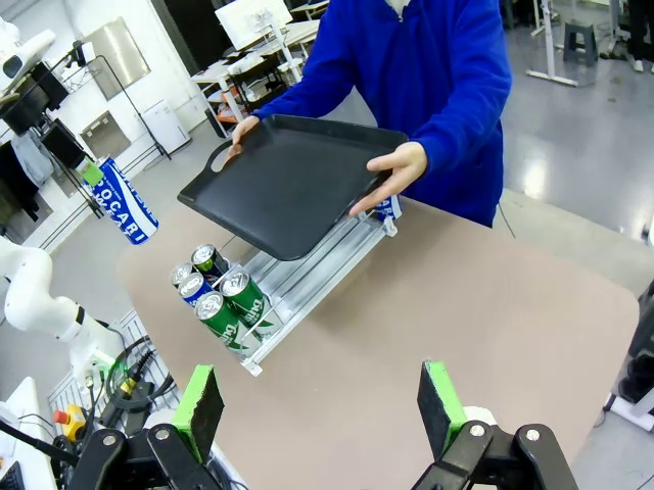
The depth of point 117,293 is 2.467 metres.
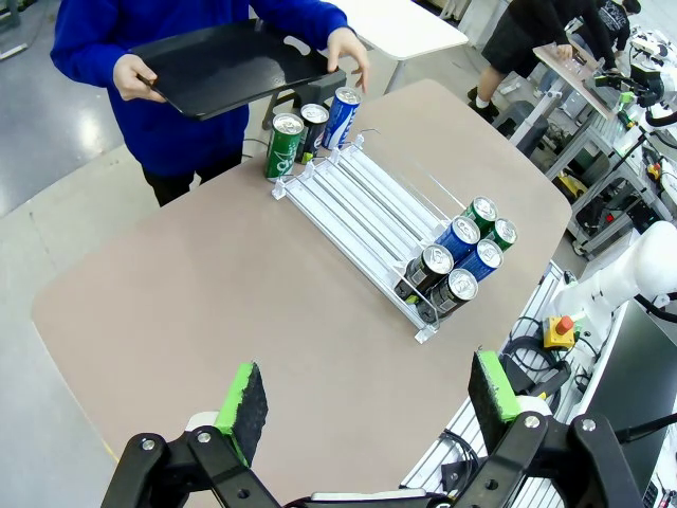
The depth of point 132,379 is 0.474 metres.
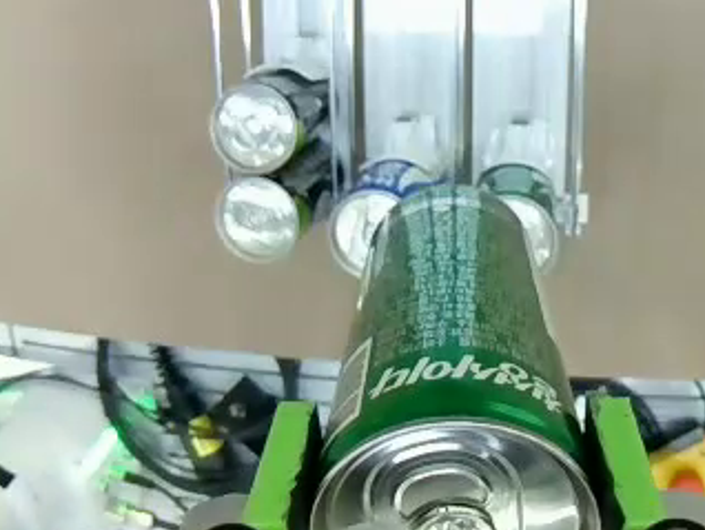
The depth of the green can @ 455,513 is 0.118 metres.
